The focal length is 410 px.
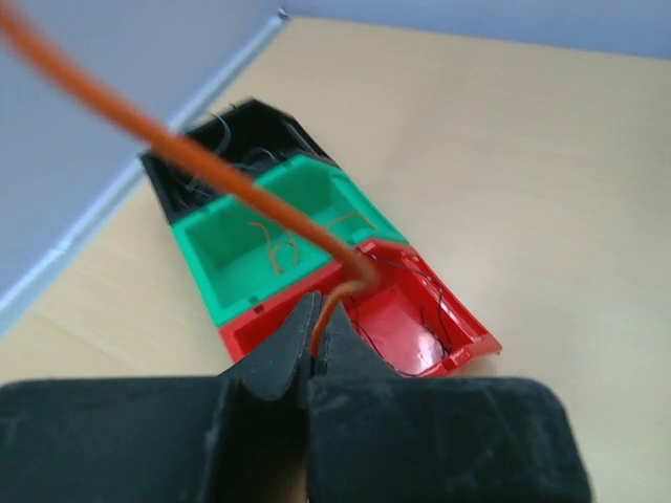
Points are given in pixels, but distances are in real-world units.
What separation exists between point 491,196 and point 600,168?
0.121 meters

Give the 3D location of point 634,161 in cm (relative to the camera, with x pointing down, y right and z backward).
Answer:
(-10.2, 31.5, -43.1)

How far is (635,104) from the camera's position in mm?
475

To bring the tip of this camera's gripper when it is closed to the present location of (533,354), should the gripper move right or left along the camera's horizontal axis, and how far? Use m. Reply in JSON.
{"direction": "right", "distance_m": 0.169}

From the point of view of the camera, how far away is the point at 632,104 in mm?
475

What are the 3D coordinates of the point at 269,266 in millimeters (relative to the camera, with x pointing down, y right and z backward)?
(9, -71, -424)

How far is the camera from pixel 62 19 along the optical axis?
425 mm

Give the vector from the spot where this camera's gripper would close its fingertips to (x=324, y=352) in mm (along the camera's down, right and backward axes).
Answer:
(5, 3, 59)

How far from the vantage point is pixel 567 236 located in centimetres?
39.6

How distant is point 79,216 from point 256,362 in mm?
529

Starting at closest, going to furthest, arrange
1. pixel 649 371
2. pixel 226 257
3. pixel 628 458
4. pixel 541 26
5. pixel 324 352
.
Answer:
pixel 324 352, pixel 628 458, pixel 649 371, pixel 226 257, pixel 541 26

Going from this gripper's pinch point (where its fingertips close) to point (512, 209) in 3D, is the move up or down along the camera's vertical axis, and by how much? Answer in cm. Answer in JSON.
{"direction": "up", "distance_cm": 6.6}

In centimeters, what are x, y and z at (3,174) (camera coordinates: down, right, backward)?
(-8.7, -34.9, -42.3)

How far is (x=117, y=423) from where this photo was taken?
3.2 centimetres

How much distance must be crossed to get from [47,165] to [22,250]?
0.102 meters

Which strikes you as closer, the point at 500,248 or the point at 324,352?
the point at 324,352

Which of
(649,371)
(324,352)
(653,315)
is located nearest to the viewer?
(324,352)

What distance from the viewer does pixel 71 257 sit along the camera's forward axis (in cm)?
48.6

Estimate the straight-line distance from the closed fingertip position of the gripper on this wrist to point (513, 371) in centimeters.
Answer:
25.3

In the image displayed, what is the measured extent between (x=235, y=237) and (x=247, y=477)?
381 mm

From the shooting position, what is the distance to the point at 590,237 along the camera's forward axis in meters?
0.392

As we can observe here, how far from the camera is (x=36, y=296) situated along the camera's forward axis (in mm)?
462

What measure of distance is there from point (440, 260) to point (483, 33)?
403 mm

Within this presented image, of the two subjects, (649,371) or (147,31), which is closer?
(649,371)

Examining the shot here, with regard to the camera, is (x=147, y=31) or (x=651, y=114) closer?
(x=651, y=114)

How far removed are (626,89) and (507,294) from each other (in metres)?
0.327

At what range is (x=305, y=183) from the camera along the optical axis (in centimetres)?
41.4
